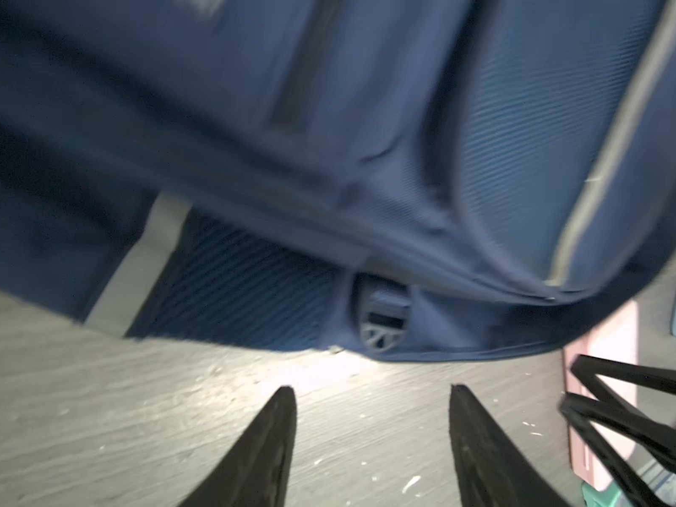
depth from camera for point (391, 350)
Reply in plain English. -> Around 5.7 inches.
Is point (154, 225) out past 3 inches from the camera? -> yes
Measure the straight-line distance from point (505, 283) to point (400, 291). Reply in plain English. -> ~1.9 inches
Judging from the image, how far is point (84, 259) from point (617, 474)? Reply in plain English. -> I'd say 10.2 inches.
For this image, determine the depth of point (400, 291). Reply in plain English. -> The depth is 5.6 inches.
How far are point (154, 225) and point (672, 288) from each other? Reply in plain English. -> About 24.1 inches.
